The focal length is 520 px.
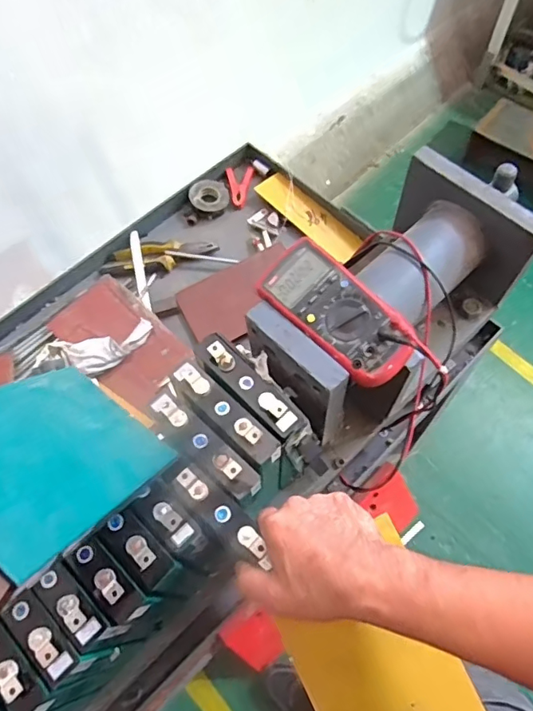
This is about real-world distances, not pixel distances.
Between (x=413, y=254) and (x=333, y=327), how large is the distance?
0.596 feet

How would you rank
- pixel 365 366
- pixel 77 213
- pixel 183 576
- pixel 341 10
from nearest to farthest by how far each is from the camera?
pixel 365 366, pixel 183 576, pixel 77 213, pixel 341 10

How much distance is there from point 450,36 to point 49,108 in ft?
5.073

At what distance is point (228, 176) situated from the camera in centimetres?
102.0

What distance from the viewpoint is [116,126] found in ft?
4.082

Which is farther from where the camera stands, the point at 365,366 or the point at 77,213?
the point at 77,213

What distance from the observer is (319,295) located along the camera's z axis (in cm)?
55.2

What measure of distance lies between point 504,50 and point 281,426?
1.942 meters

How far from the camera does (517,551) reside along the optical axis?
1.346 meters

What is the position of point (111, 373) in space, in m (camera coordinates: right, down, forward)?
(-0.248, 0.029, 0.826)

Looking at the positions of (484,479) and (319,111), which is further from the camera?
(319,111)

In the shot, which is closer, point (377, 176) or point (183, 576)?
point (183, 576)

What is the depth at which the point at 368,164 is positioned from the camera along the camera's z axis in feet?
6.313

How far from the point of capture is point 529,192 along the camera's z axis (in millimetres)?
1739

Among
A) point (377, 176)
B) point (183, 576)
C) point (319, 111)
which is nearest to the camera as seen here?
point (183, 576)

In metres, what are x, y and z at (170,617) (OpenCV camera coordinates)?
(-0.118, 0.321, 0.632)

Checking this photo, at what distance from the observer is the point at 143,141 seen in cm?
132.3

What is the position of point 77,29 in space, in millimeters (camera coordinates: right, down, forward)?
(-383, -660, 1049)

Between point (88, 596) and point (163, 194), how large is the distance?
1.209 metres

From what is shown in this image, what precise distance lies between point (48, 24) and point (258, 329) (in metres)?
0.859

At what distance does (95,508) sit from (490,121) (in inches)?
72.71

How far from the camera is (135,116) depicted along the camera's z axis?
1.265m

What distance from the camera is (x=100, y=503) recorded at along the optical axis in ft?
1.231
